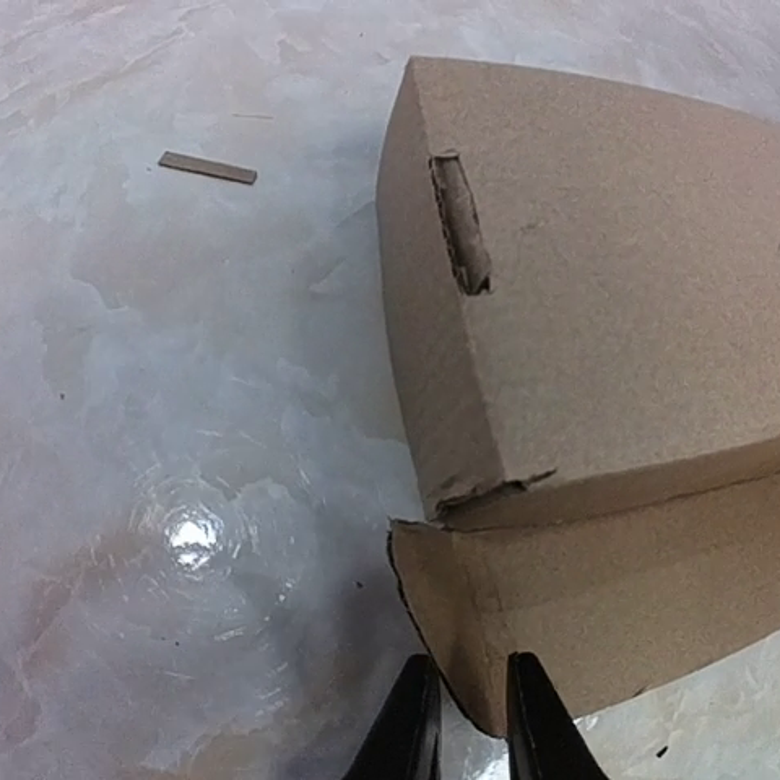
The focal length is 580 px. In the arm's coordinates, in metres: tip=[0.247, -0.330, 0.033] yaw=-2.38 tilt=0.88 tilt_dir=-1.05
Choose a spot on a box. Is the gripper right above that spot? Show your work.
Box: at (663, 340)
Where the gripper would land: (446, 667)
Offset right in the image ~ 0.027 m
Offset up in the image ~ 0.056 m
Image right, in the arm's axes = (cos(yaw), sin(yaw)) = (cos(-2.38), sin(-2.38)) = (-0.724, -0.690)
Image up, in the arm's axes = (-sin(yaw), cos(yaw)) = (0.690, -0.724)
Move = offset right * image right + offset up * image up = 0.027 * (-0.724, -0.690) + 0.056 * (0.690, -0.724) = (0.019, -0.059) m
New position = tip + move = (0.247, -0.330) + (0.019, -0.059) = (0.266, -0.389) m
Distance to move = sqrt(0.019**2 + (-0.059)**2) = 0.062 m
Lined up (within 0.02 m)? 0.062 >= 0.02, so no
